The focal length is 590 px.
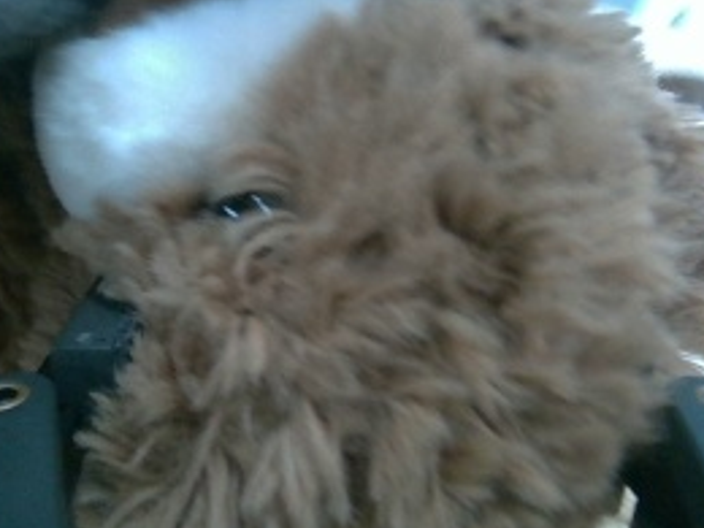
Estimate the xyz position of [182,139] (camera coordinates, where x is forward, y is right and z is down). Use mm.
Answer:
(78, -23, -17)

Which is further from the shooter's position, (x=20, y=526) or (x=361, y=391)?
(x=361, y=391)

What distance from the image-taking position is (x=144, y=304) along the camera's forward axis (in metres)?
0.071

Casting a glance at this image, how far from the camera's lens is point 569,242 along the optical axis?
7.6cm

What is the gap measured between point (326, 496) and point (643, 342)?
0.139ft

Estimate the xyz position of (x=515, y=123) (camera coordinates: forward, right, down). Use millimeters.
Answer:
(80, 21, -18)

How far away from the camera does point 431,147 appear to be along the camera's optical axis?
0.077 meters

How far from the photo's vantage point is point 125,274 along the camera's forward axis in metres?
0.074

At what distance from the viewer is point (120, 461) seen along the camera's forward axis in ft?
0.223

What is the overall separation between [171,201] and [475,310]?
41 mm

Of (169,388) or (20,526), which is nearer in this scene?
(20,526)

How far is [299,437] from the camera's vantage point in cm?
6.7

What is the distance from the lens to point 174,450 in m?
0.068

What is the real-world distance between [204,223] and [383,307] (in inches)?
0.98

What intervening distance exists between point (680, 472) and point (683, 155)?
0.047 m

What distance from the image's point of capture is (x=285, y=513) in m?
0.066

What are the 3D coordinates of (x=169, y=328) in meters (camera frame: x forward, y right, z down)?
(0.070, -0.022, 0.008)

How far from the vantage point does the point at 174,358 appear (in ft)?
0.228

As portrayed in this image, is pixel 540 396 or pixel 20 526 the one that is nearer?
pixel 20 526
